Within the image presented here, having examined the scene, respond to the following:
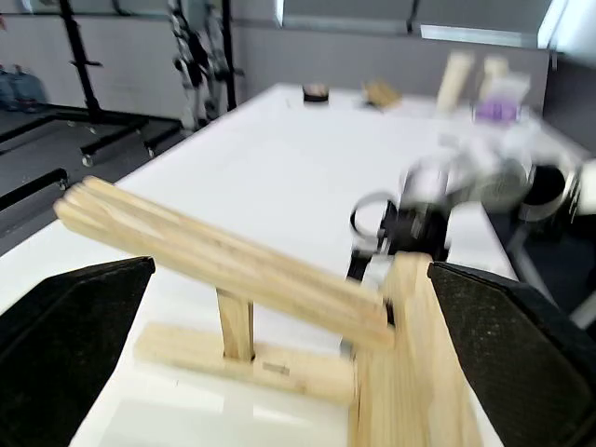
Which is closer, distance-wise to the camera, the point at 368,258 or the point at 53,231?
the point at 368,258

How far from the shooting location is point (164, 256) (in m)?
0.20

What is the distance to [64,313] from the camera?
6.2 centimetres

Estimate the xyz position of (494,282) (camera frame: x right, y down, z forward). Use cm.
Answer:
(4.8, 1.0, 7.0)

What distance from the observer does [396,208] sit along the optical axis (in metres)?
0.32

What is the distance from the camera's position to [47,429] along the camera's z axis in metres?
0.06

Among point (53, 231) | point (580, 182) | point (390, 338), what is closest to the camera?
point (390, 338)

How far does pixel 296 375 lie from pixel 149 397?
130 millimetres

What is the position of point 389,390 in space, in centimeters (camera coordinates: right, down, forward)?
(6.4, 10.3, 19.8)

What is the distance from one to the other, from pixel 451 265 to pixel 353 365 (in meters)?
0.21

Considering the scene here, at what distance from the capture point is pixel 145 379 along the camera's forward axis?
10.27 inches

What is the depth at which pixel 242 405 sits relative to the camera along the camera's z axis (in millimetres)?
249

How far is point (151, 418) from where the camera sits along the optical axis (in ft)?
0.78

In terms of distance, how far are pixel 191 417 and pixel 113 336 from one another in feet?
0.67

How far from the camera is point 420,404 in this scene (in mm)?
181

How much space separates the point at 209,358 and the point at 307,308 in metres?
0.12

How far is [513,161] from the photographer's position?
0.973ft

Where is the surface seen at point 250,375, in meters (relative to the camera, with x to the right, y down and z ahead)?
(-0.042, 0.117, 0.250)

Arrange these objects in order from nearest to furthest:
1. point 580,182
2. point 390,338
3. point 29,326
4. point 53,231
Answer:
1. point 29,326
2. point 390,338
3. point 580,182
4. point 53,231

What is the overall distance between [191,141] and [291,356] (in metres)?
0.65

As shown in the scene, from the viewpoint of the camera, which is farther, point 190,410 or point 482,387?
point 190,410

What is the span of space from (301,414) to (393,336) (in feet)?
0.36

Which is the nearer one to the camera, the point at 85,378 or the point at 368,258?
the point at 85,378
